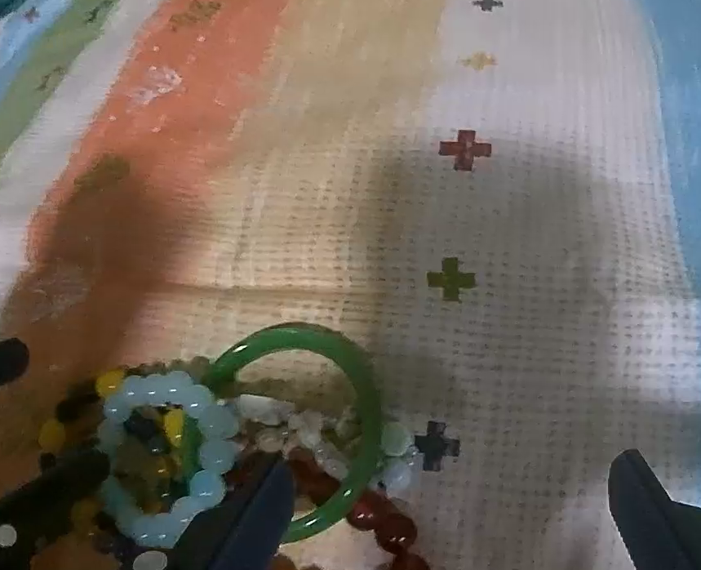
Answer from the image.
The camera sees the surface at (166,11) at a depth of 12.1 in.
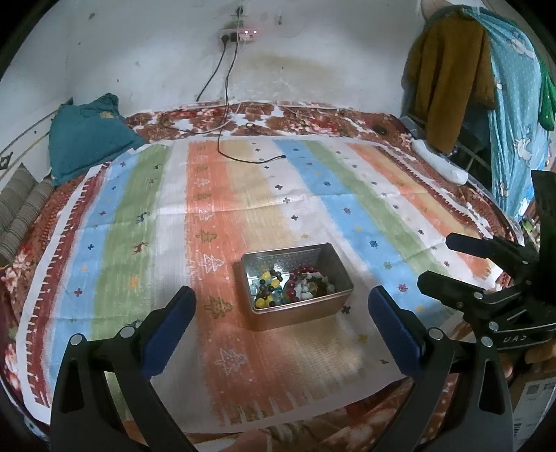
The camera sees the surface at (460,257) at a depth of 17.0 in.
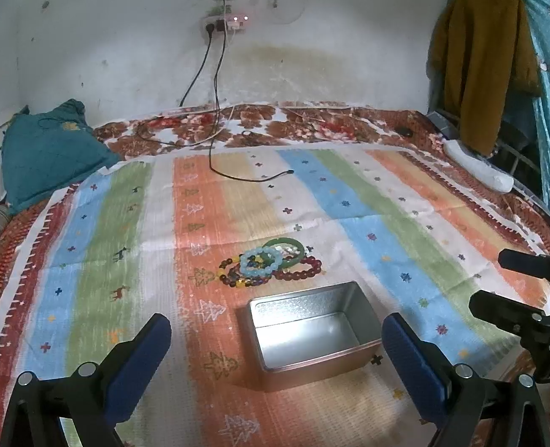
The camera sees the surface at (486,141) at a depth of 33.1 in.
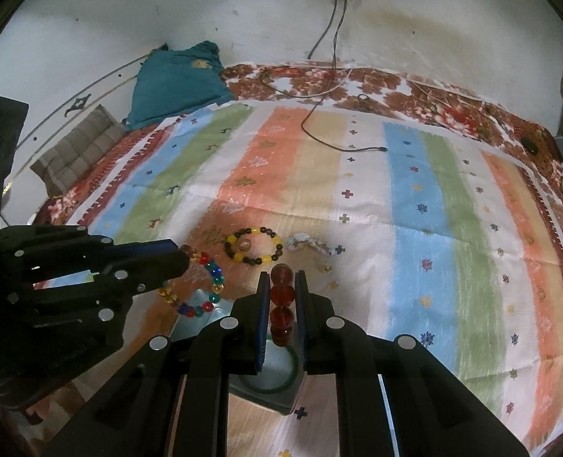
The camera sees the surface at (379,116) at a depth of 22.7 in.
